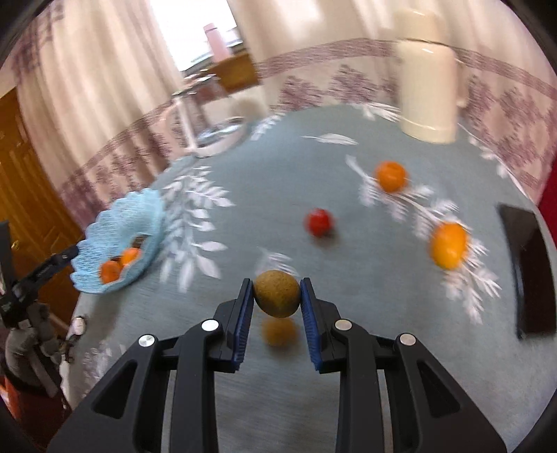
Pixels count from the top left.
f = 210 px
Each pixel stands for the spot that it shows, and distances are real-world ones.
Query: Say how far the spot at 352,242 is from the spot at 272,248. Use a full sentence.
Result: Taking depth into account, the spot at 352,242 and the spot at 272,248 are 84 mm apart.
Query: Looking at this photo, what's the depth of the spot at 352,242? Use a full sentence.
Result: The camera sees the spot at 352,242 at a depth of 204 mm.
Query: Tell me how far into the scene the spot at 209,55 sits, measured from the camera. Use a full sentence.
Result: The range from the camera to the spot at 209,55 is 607 mm.
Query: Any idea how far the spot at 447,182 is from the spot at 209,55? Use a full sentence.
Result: As the crow flies, the spot at 447,182 to the spot at 209,55 is 887 mm.
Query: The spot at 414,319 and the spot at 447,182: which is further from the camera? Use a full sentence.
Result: As for the spot at 414,319 and the spot at 447,182, the farther away is the spot at 447,182.
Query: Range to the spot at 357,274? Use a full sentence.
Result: In camera coordinates, the spot at 357,274 has a depth of 179 mm.
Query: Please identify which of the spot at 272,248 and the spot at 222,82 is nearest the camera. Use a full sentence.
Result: Comparing how far the spot at 272,248 and the spot at 222,82 are from the camera, the nearer is the spot at 272,248.
